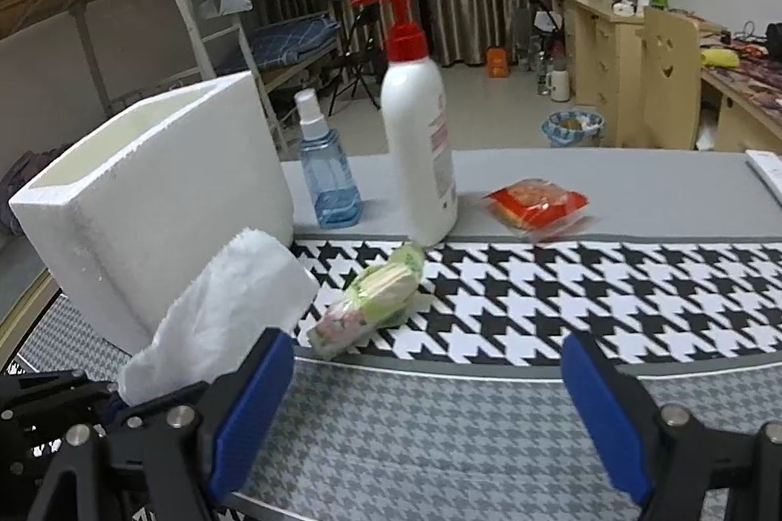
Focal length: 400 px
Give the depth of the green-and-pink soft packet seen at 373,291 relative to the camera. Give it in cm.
24.6cm.
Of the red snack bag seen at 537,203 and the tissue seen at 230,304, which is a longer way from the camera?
The red snack bag.
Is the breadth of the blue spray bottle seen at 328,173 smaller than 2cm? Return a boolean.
False
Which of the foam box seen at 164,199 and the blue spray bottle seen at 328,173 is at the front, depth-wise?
The foam box.
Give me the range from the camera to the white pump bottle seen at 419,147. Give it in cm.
27.9cm.
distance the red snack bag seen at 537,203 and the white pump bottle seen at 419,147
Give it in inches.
4.3in.
